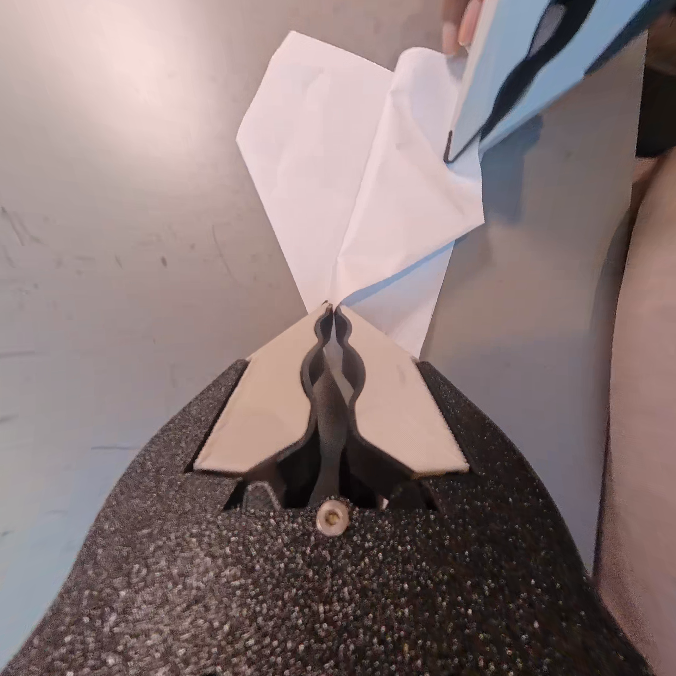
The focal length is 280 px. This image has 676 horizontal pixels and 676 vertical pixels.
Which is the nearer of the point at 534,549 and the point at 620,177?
the point at 534,549

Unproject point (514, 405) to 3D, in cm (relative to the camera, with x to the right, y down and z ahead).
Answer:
(10.0, 3.8, 16.0)

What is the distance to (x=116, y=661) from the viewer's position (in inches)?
1.47

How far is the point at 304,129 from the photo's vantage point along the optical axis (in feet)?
0.557

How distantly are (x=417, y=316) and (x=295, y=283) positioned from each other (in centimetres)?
7.1

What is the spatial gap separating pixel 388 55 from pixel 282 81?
0.239ft

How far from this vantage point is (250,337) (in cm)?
14.8

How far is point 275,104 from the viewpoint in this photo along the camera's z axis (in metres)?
0.170

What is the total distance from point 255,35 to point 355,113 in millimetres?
78

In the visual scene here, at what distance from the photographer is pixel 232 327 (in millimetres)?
148

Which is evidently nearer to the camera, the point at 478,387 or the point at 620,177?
the point at 478,387

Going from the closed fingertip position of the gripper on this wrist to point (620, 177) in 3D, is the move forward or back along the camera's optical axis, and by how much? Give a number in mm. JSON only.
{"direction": "forward", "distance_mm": 39}

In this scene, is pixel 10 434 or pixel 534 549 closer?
pixel 534 549

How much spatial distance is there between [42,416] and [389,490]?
16.0 cm

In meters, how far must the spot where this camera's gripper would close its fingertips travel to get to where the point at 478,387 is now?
0.090

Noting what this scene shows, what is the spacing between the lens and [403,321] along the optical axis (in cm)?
16.0

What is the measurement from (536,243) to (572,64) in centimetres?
8.4

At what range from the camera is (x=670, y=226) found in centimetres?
16.0

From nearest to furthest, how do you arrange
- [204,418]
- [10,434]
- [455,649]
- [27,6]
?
1. [455,649]
2. [204,418]
3. [10,434]
4. [27,6]

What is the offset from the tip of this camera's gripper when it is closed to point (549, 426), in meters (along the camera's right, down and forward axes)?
(0.120, 0.064, 0.008)

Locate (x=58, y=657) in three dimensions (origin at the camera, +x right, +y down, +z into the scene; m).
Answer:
(-0.039, 0.044, 0.039)

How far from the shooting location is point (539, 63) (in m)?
0.138

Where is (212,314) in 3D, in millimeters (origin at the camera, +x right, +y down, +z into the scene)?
(-65, -12, 147)

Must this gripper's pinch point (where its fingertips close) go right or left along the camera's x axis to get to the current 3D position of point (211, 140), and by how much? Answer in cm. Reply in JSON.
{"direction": "left", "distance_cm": 7.2}

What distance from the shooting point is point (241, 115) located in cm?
16.6

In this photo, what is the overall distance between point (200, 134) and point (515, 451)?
209mm

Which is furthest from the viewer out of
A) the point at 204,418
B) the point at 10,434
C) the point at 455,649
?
the point at 10,434
